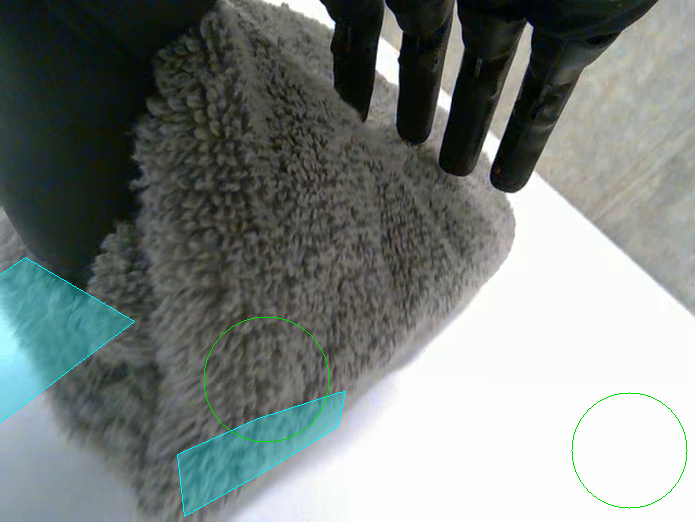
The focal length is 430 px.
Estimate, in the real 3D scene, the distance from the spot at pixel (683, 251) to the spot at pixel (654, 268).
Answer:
Straight-line distance, the spot at pixel (683, 251) to the spot at pixel (654, 268): 3.6 cm.
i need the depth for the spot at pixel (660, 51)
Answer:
In camera coordinates, the spot at pixel (660, 51) has a depth of 53.2 cm.
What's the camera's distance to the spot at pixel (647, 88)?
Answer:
The distance between the camera and the spot at pixel (647, 88) comes out to 54.2 cm.
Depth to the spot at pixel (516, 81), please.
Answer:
In this image, the depth of the spot at pixel (516, 81) is roughly 65.8 cm.
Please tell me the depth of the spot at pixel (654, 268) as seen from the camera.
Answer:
The estimated depth of the spot at pixel (654, 268) from the camera is 54.5 cm.
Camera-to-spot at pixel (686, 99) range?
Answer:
The spot at pixel (686, 99) appears at a camera distance of 51.6 cm.
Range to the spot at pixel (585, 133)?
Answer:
The camera is separated from the spot at pixel (585, 133) by 59.5 cm.
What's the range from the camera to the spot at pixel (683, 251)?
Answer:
The photo places the spot at pixel (683, 251) at a depth of 52.3 cm.
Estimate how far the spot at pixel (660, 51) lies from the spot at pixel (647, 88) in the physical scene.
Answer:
The distance of the spot at pixel (647, 88) from the spot at pixel (660, 51) is about 4.4 cm.
